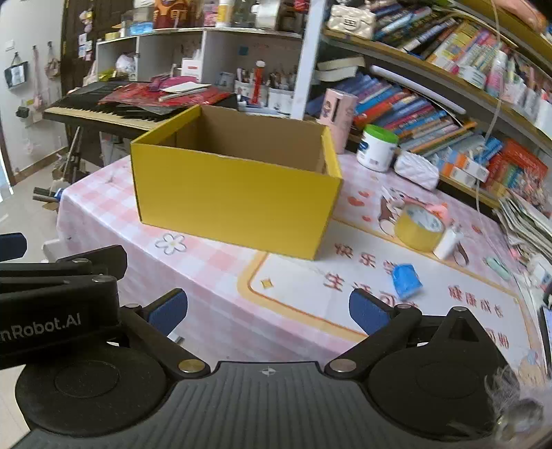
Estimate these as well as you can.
How far is the point at (182, 177) from me, looking through this camera?
=> Measured from the camera, the point at (182, 177) is 0.272 m away.
How far is the point at (170, 212) from me, looking through this camera?
=> Measured from the camera, the point at (170, 212) is 0.305 m away.
How far is the point at (309, 201) from me, looking through this camera?
=> Measured from the camera, the point at (309, 201) is 0.271 m away.
How far is the point at (105, 284) from me, looking through this camera?
=> Measured from the camera, the point at (105, 284) is 0.073 m away.
How far is the point at (225, 258) from me, looking through this camera?
=> Measured from the camera, the point at (225, 258) is 0.306 m away.
